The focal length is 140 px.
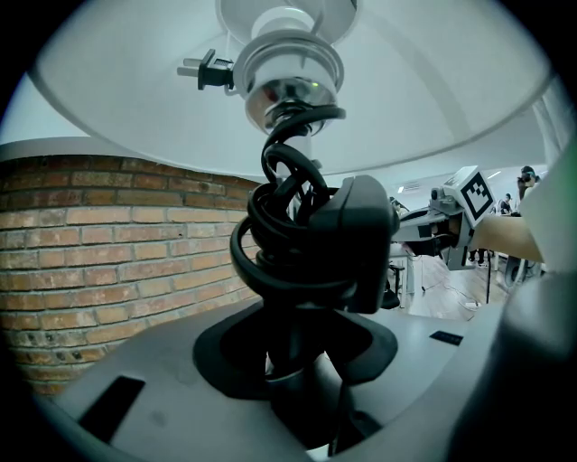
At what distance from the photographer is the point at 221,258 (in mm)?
516

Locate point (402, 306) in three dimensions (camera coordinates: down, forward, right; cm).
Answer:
(104.3, 139.0, 155.3)

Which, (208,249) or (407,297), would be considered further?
(407,297)

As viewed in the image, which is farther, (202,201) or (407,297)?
(407,297)

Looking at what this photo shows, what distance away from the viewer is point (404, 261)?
1.47 m

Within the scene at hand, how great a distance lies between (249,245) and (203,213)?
0.819ft

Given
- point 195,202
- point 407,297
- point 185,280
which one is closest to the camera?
point 185,280

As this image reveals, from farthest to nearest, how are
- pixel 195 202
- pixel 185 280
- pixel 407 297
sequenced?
pixel 407 297 → pixel 195 202 → pixel 185 280

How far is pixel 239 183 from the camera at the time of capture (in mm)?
619

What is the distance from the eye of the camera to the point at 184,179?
16.63 inches

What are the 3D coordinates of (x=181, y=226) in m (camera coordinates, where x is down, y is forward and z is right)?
(-0.016, 0.410, -0.374)

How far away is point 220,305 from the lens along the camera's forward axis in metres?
0.47

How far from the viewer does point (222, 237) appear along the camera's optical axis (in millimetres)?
530

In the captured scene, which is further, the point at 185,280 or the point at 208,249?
the point at 208,249

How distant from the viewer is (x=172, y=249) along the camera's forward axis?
1.239 ft

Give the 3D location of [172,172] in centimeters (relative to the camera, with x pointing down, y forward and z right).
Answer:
(-21.3, 38.4, -42.3)

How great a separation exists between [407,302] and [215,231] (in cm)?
245.6

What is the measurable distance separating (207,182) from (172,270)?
0.36 m

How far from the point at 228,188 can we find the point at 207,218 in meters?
0.17

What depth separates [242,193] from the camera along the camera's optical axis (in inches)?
24.67

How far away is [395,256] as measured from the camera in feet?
5.10

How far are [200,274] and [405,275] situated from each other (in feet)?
7.07

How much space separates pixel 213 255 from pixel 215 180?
313 mm
